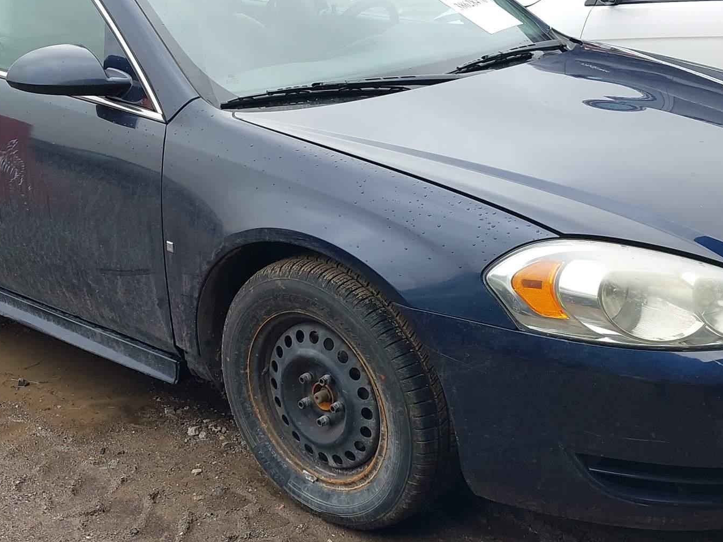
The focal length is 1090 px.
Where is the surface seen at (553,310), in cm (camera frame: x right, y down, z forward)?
(40, 8, 228)

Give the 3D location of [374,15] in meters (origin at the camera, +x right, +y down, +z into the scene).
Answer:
(0.04, -0.80, 3.40)

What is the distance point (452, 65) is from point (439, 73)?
93 millimetres

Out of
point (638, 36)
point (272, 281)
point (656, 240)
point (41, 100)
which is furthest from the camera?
point (638, 36)

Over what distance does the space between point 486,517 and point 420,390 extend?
578 mm

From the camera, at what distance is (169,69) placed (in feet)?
9.69

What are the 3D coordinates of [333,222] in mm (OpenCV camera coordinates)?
(-65, -114, 2546)

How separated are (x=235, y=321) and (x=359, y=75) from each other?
792 millimetres

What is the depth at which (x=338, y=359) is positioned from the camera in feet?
8.79

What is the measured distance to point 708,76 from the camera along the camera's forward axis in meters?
3.39

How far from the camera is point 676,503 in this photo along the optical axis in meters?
2.33

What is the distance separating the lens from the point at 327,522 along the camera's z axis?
2857mm

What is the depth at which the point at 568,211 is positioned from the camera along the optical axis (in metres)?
2.36

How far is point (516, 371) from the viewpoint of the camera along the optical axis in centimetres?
233

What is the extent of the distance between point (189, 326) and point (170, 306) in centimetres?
8

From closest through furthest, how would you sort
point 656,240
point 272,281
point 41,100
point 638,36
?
point 656,240
point 272,281
point 41,100
point 638,36

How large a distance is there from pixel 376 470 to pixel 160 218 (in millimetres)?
892

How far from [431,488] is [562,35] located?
1.82 metres

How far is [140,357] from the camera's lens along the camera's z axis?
10.6 ft

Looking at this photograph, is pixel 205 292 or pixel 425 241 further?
pixel 205 292

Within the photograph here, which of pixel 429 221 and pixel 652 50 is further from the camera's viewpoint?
pixel 652 50

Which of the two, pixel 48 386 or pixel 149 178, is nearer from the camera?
pixel 149 178

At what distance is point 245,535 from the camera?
282 centimetres
